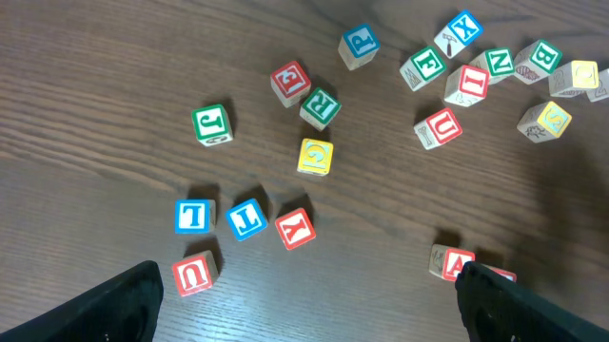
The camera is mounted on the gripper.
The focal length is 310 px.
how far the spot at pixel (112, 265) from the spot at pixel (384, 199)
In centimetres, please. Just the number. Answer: 28.0
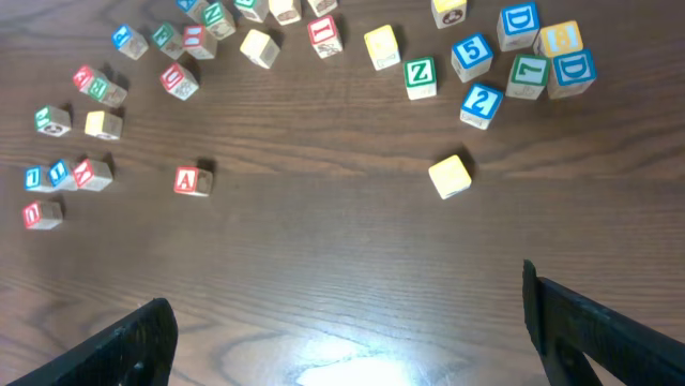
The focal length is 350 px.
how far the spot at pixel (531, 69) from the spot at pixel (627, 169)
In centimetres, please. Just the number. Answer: 12.8
